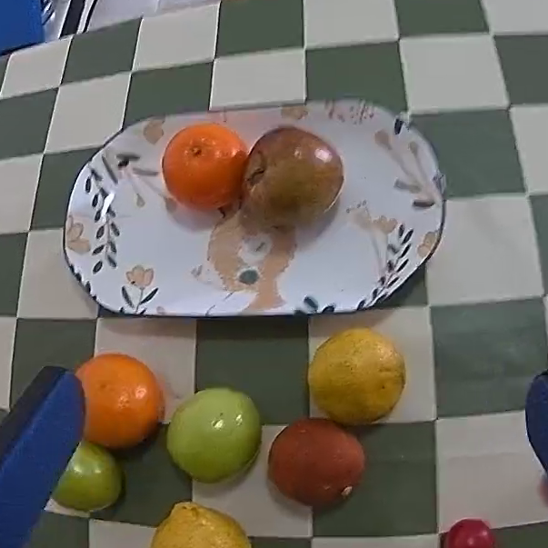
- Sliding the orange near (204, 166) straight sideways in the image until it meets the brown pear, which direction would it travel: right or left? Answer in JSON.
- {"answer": "right"}
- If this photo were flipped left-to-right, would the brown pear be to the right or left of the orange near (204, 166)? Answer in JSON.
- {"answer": "left"}
